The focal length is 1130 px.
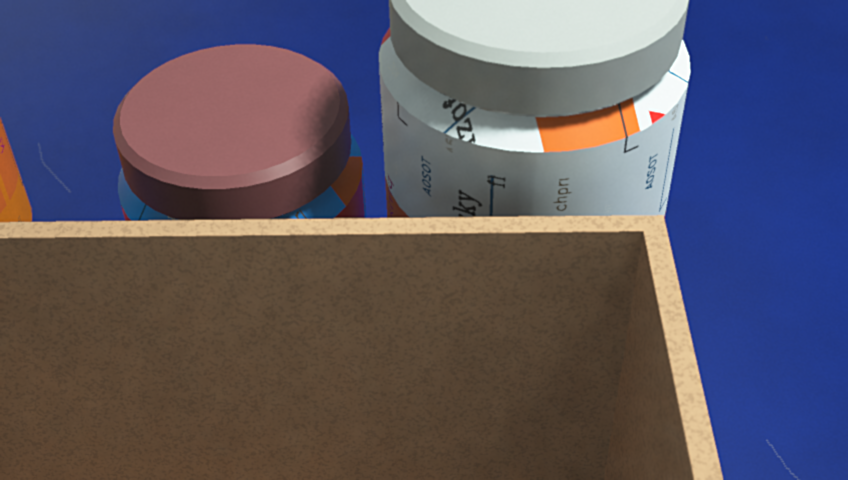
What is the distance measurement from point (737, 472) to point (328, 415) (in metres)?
0.129

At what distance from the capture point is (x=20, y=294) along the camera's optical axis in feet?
0.741

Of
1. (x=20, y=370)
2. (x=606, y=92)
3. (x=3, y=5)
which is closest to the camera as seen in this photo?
(x=606, y=92)

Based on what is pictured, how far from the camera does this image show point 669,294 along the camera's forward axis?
0.662 feet

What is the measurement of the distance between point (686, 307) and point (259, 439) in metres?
0.162

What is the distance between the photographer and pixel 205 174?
0.829 feet

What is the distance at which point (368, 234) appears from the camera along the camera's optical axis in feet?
0.704

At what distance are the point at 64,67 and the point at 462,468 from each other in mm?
283

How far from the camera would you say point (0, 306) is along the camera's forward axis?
0.749 feet

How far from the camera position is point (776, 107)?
1.439 ft

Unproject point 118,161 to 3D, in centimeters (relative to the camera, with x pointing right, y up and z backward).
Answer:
(-11.4, 2.9, -42.1)

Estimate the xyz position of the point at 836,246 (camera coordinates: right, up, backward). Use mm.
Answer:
(139, -2, -382)

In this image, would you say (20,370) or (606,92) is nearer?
(606,92)

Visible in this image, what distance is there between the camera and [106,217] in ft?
1.307

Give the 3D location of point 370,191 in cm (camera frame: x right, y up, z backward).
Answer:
(-1.9, 1.7, -40.6)

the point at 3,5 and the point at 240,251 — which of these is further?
the point at 3,5

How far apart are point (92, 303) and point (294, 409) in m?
0.051

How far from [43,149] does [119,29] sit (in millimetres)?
83

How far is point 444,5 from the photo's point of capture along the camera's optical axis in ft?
0.730

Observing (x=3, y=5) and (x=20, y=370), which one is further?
(x=3, y=5)

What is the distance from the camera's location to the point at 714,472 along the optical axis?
0.174 meters

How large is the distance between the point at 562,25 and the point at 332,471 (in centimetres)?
11.8

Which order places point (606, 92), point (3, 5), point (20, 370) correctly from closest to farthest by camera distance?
point (606, 92) → point (20, 370) → point (3, 5)
